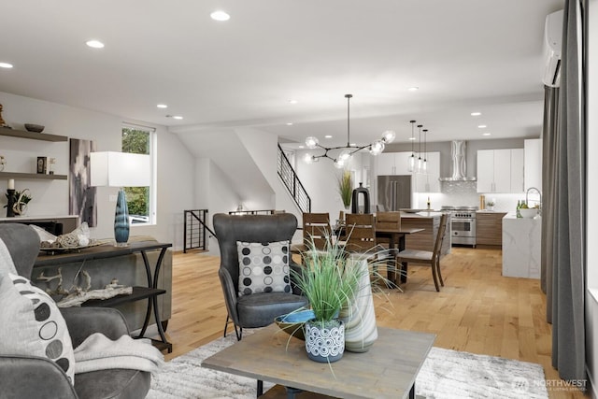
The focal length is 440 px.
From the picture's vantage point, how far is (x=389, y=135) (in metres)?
5.98

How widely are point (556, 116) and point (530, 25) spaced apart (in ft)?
3.45

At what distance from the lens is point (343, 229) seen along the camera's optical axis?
5754mm

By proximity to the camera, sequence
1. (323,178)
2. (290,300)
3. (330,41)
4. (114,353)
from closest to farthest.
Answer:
(114,353), (290,300), (330,41), (323,178)

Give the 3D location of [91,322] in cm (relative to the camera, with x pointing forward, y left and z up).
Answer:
(207, 99, -59)

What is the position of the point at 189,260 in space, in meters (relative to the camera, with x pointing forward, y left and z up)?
(8.02, 2.02, -1.12)

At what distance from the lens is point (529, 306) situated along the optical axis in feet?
15.5

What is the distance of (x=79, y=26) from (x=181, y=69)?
1315 millimetres

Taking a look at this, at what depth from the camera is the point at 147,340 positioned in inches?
93.6

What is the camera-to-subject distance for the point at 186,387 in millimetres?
2650

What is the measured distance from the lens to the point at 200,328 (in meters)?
3.89

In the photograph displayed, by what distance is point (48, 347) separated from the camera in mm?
1577

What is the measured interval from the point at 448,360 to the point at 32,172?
20.6ft

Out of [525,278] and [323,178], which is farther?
[323,178]

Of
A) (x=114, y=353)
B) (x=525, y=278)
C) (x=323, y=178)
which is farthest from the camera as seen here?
(x=323, y=178)

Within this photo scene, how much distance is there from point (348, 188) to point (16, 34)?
8.24 m

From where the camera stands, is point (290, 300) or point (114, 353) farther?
point (290, 300)

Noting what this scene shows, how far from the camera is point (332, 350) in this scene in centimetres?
190

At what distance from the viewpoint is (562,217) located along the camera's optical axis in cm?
277

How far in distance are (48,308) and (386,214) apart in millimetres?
4602

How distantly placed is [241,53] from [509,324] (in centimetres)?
366

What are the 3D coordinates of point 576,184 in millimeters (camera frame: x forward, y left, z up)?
(2568, -1641, 88)

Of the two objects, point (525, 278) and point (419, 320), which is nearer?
point (419, 320)
